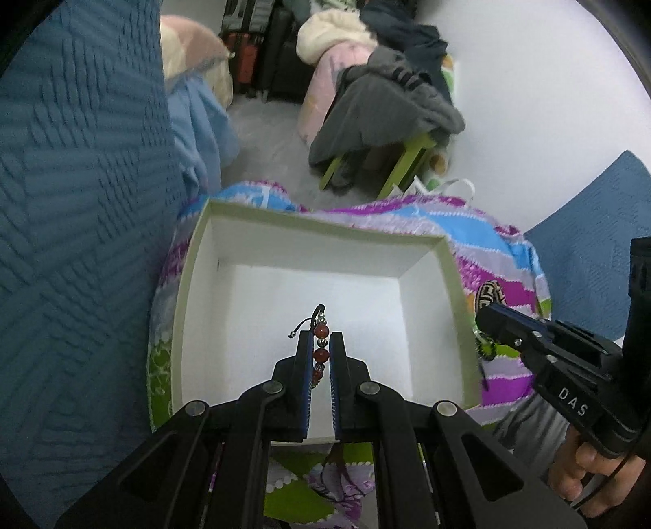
Question: distance camera point (468, 189)
I need it in centimetres. A rough figure will do.
Answer: 62

Question: distance from camera to point (321, 296) (centimetres)? A rough figure will do.
Answer: 30

Question: Depth estimate for point (297, 168), please. I need it in centimetres. A rough figure will do.
Answer: 102

Question: Please tell me the depth of point (397, 184) as seen from the camera. I need it in centimetres. A rough figure will do.
Answer: 78

Question: What's farther from the viewpoint: point (194, 235) or point (228, 248)?
Answer: point (228, 248)

